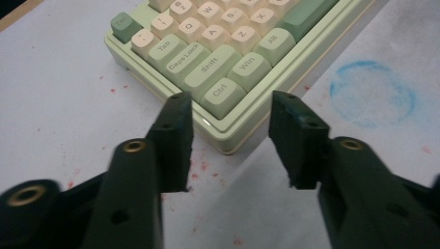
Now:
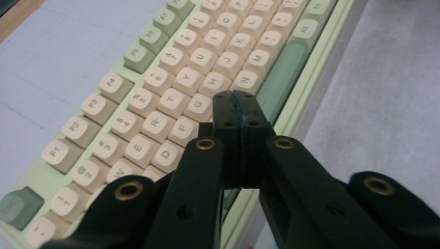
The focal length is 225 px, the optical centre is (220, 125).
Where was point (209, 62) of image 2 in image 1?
out of view
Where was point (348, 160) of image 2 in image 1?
[418, 32]
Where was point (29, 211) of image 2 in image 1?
[133, 29]
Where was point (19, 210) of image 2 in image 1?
[128, 24]
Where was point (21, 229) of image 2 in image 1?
[125, 42]
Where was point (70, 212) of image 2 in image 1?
[165, 28]
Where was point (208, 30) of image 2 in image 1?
out of view
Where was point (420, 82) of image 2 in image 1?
out of view
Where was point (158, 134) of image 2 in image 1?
out of view
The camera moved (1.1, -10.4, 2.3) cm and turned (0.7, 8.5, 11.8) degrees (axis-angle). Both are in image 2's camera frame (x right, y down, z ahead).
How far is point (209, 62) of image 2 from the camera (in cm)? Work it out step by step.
In image 1: out of view, so can't triangulate
Depth by eye ≈ 15.8 cm
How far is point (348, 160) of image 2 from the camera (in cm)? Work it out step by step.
In image 1: (418, 32)
Lens distortion: small
Corrected for the turn = (418, 32) rotated by (-0.7, -8.5, -11.8) degrees = (345, 13)
Disparity in y = 13 - 160 = -147 px
Pixels from centre = 13 - 125 = -112 px
Depth = (focal length · move down - pixels from centre · move ahead) / disparity = (225 · (-10.4) - (-112) · 2.3) / (-147) = (-2340 - (-257.6)) / (-147) = -2082.4 / (-147) = 14.2 cm
